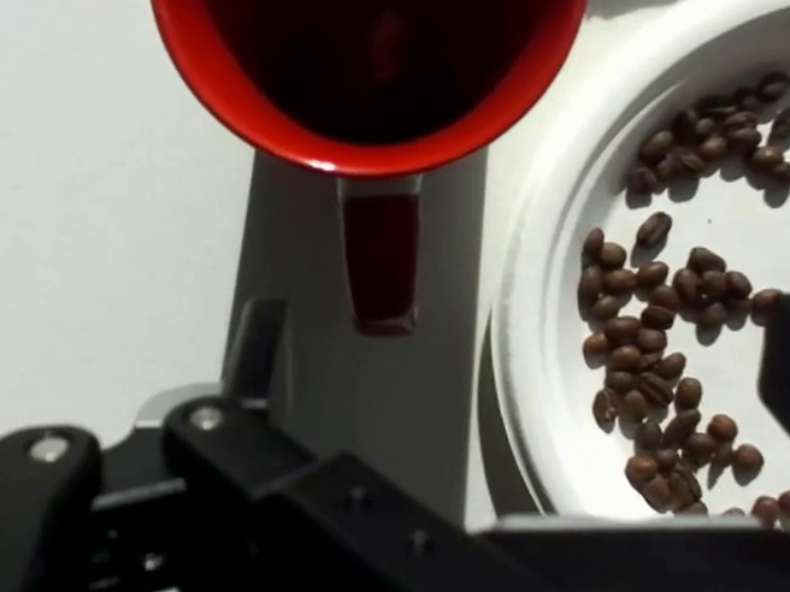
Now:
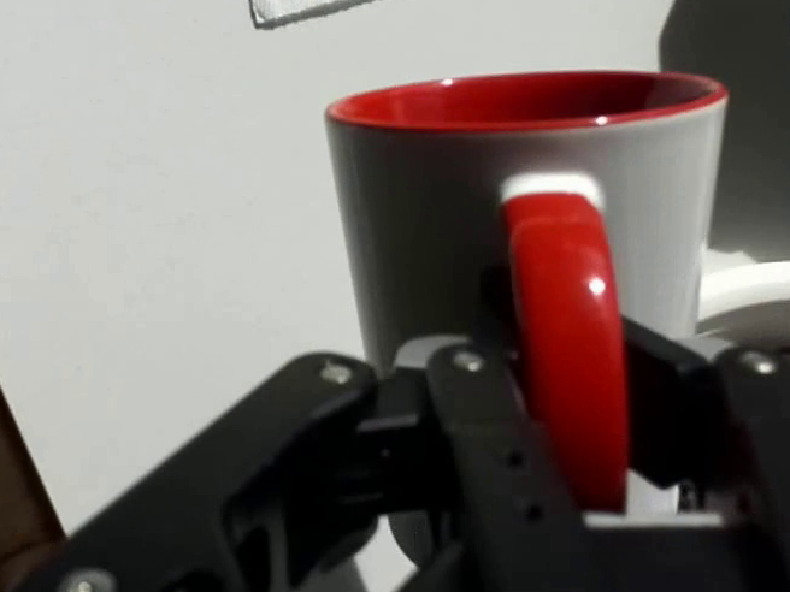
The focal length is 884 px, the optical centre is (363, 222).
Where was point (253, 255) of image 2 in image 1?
[155, 194]
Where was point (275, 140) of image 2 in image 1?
[130, 63]
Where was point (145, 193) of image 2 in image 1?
[17, 170]
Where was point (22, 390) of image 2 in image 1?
out of view
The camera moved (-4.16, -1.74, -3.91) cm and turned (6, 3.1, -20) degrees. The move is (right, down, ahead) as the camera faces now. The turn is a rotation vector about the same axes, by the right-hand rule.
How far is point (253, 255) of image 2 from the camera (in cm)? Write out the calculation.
Same point in image 1: (155, 194)
Lens distortion: small
Corrected for the turn = (155, 194) rotated by (-6, -3.1, 20) degrees = (112, 206)
Shift in x = 112 - 253 = -141 px
Pixels from centre = 112 - 363 = -251 px
Depth = (focal length × move right - pixels from centre × move ahead) / shift = (884 × (-4.16) - (-251) × (-3.91)) / (-141) = (-3677.44 - 981.41) / (-141) = -4658.85 / (-141) = 33.0 cm
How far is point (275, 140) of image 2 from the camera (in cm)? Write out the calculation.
Same point in image 1: (130, 63)
Lens distortion: small
Corrected for the turn = (130, 63) rotated by (-6, -3.1, 20) degrees = (136, 76)
Shift in x = 136 - 275 = -139 px
Pixels from centre = 136 - 363 = -227 px
Depth = (focal length × move right - pixels from centre × move ahead) / shift = (884 × (-4.16) - (-227) × (-3.91)) / (-139) = (-3677.44 - 887.57) / (-139) = -4565.01 / (-139) = 32.8 cm
